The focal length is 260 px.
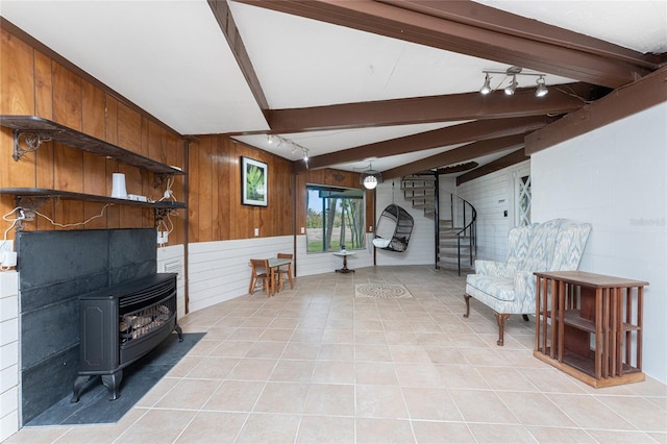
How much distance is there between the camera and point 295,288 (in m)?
4.90

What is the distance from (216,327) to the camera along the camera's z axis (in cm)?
307

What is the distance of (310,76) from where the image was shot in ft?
7.59

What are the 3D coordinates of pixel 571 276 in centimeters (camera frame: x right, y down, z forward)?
(197, 45, 218)

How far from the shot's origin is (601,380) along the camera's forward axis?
6.39ft

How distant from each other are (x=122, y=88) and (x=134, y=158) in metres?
0.59

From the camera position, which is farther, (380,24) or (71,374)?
(71,374)

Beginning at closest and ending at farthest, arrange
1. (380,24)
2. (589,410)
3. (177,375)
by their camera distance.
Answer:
(380,24) < (589,410) < (177,375)

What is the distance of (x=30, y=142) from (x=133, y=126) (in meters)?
1.03

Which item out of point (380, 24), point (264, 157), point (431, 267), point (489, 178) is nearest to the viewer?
point (380, 24)

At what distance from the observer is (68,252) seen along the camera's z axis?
1.86 metres

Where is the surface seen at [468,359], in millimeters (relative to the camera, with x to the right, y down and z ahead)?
(1205, 1224, 2344)

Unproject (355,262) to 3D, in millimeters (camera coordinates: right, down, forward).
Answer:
(592, 1059, 6930)

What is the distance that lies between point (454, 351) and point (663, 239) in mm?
1779

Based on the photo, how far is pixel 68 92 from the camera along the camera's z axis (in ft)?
6.21

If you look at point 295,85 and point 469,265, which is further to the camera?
point 469,265

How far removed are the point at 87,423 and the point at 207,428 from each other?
772 millimetres

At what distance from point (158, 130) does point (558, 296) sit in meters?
4.29

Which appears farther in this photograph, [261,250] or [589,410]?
[261,250]

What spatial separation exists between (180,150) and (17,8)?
2.00 metres

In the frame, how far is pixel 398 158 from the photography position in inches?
219

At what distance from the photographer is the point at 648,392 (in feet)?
6.18

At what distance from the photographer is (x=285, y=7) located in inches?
52.0
